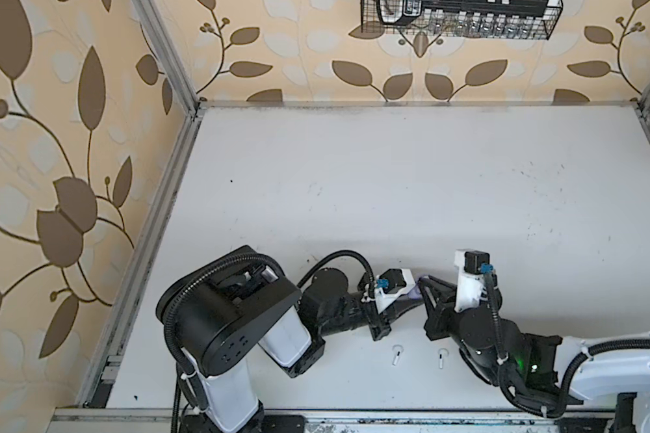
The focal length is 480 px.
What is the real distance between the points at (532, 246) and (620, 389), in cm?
44.6
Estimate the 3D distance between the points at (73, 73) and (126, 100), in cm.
15.6
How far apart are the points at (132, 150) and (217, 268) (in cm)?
60.2
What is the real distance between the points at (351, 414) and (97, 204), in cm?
59.6
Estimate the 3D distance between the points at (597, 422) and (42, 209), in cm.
94.2
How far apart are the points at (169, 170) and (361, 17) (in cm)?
63.7
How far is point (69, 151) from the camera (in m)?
0.807
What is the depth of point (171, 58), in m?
1.136
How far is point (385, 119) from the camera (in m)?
1.224
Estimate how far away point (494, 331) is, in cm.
60.7
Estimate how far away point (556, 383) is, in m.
0.588
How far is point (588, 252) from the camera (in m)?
0.963
